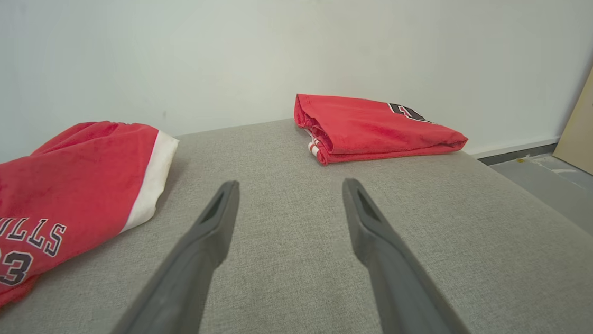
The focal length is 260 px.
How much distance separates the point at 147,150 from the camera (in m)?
0.288

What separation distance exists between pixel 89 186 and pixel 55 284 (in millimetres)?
86

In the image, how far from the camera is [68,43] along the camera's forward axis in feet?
1.681

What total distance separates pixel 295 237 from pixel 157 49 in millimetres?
535

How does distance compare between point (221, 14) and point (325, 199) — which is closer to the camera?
point (325, 199)

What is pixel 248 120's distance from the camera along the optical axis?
0.660 m

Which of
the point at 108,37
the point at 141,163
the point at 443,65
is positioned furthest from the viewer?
the point at 443,65

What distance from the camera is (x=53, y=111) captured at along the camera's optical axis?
0.559 m

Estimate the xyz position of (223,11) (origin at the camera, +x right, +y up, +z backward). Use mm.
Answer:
(-153, 324, -548)

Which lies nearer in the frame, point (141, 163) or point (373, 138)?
point (141, 163)

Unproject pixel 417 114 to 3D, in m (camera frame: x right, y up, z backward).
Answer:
(0.200, 0.087, -0.425)

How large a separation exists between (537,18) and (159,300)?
1056 mm

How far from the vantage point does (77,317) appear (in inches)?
7.05

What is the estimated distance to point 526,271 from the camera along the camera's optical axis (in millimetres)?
190

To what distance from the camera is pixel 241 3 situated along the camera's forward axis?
548mm

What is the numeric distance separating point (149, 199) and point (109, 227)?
4.4 centimetres

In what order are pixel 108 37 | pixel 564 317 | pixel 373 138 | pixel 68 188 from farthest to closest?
1. pixel 108 37
2. pixel 373 138
3. pixel 68 188
4. pixel 564 317

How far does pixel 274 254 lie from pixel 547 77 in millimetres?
1073

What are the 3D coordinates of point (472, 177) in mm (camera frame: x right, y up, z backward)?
(213, -12, -303)

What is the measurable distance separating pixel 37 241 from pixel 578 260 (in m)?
0.436

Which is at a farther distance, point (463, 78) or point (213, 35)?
point (463, 78)

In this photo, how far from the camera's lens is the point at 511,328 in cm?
15.6

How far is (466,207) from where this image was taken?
0.834 feet
